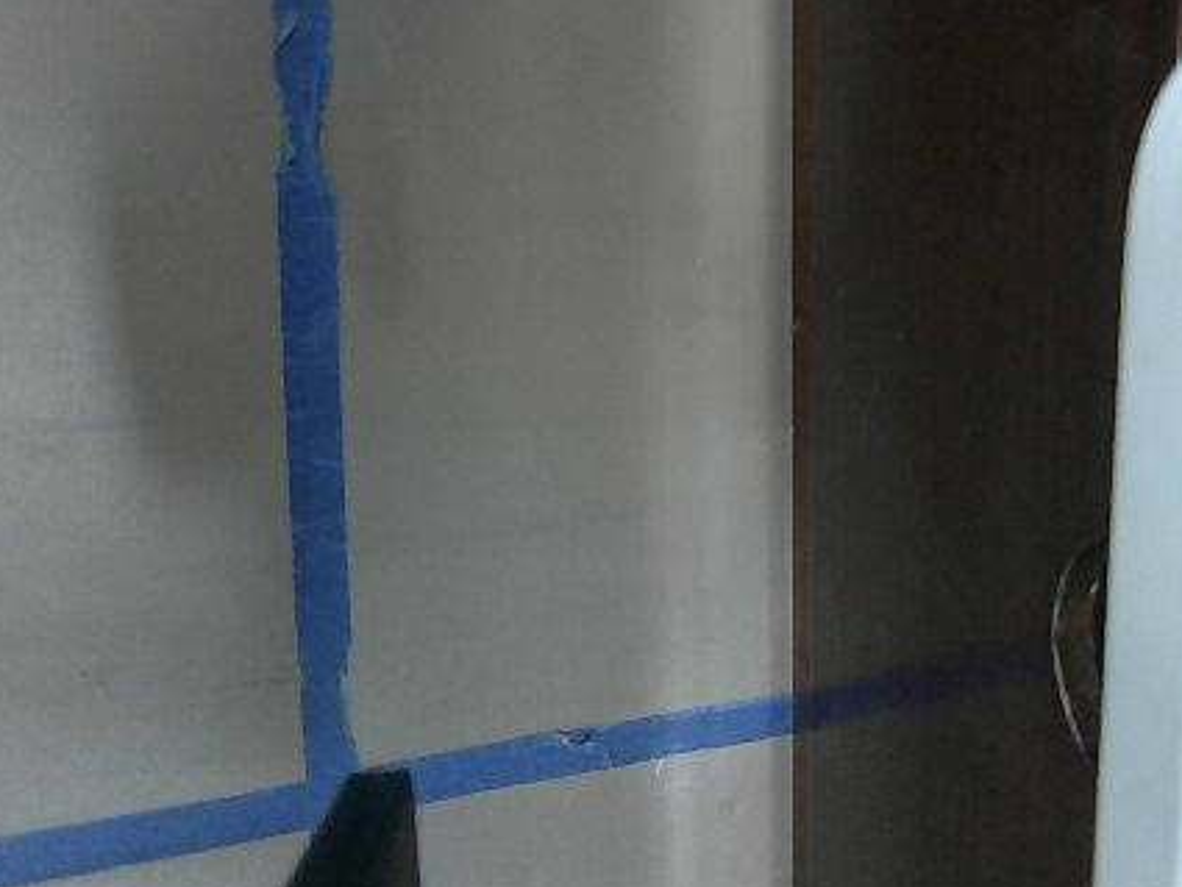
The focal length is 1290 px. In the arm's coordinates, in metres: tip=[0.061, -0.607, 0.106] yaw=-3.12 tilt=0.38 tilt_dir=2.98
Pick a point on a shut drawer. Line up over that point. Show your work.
Shut drawer: pixel (985, 271)
Going straight down, the gripper lands at: (566, 529)
Gap right in the image ≈ 0.048 m
Gap up in the image ≈ 0.059 m
Image right, in the arm's axes = (cos(yaw), sin(yaw)) = (cos(-3.12), sin(-3.12)) = (-1.000, -0.022)
Image up, in the arm's axes = (-sin(yaw), cos(yaw)) = (0.022, -1.000)
Move = gap right × image right + gap up × image up = 0.048 × (-1.000, -0.022) + 0.059 × (0.022, -1.000) = (-0.047, -0.060) m
Target = tip + move = (0.061, -0.607) + (-0.047, -0.060) = (0.014, -0.667) m
Length of the move = √((-0.047)² + (-0.060)²) = 0.076 m
Already lined up (within 0.02 m)? 0.076 ≥ 0.02, so no
